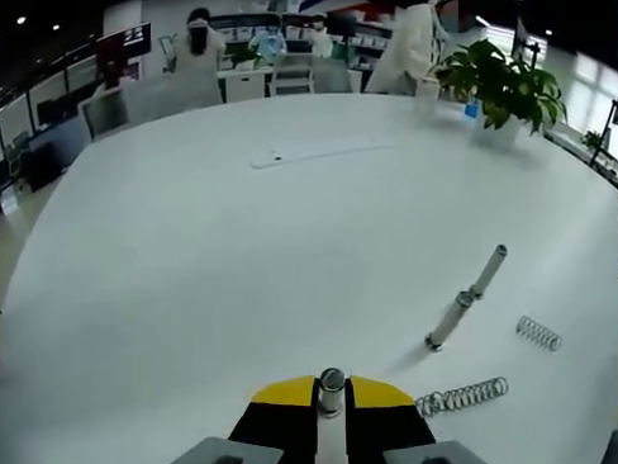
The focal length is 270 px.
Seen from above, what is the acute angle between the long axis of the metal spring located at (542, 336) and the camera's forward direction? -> around 55°
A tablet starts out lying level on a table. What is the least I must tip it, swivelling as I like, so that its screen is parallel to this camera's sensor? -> around 52°
